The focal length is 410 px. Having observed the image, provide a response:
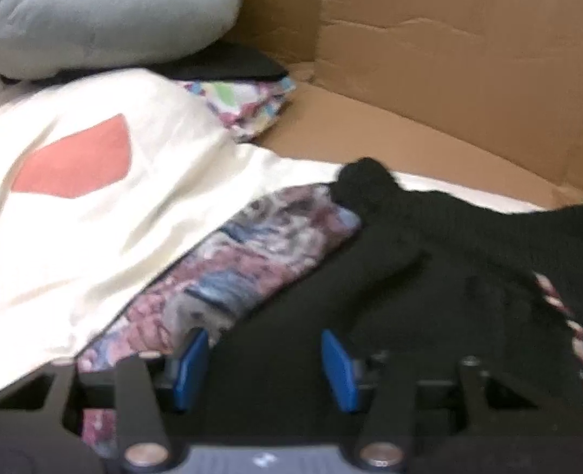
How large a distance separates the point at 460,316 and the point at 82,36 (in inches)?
10.86

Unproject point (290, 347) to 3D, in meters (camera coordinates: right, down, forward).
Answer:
(0.000, 0.045, 0.160)

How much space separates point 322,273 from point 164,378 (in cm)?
10.0

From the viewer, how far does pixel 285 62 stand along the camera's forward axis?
418 mm

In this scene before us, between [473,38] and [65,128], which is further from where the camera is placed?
[473,38]

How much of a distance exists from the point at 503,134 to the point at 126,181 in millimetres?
327

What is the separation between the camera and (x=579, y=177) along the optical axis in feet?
1.001

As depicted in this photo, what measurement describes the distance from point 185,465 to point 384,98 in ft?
1.286

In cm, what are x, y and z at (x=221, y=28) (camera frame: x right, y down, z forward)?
(-5.5, -17.1, 29.5)

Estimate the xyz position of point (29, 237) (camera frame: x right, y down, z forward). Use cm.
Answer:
(-14.0, -0.1, 18.3)

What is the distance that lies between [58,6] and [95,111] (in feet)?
0.268

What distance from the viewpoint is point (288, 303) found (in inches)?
6.71

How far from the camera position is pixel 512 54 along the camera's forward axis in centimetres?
28.7

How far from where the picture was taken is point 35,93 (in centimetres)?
23.2

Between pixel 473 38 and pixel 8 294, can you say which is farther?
pixel 473 38

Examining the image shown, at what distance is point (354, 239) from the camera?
0.198 meters

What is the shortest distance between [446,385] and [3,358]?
0.188m

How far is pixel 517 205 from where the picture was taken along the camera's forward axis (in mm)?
269

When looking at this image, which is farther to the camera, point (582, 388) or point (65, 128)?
point (65, 128)

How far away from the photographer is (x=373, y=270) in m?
0.185

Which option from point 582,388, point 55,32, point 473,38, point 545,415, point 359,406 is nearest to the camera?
point 545,415

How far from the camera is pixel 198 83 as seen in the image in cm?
27.8

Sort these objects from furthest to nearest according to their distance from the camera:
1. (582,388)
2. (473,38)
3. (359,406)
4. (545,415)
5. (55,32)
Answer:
(473,38) → (55,32) → (582,388) → (359,406) → (545,415)
